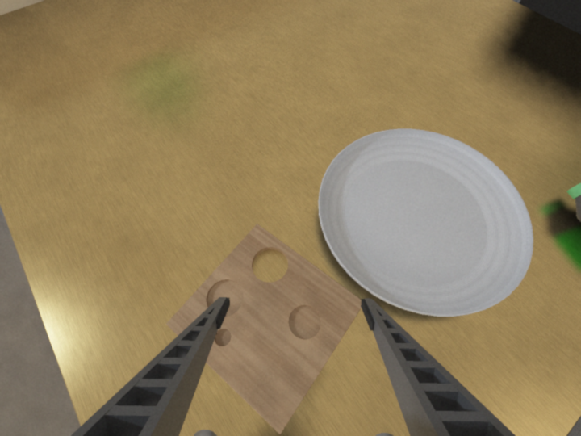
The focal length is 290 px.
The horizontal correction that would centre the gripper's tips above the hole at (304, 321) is 2.0 cm.
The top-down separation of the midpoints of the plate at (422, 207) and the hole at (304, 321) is 21.0 cm.
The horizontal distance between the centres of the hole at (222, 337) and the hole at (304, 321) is 9.5 cm.
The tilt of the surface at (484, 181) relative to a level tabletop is 25 degrees.
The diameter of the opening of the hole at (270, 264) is 4.6 cm.
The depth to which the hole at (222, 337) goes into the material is 0.6 cm.
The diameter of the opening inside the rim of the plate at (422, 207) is 26.9 cm.
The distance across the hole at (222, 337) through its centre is 1.9 cm.
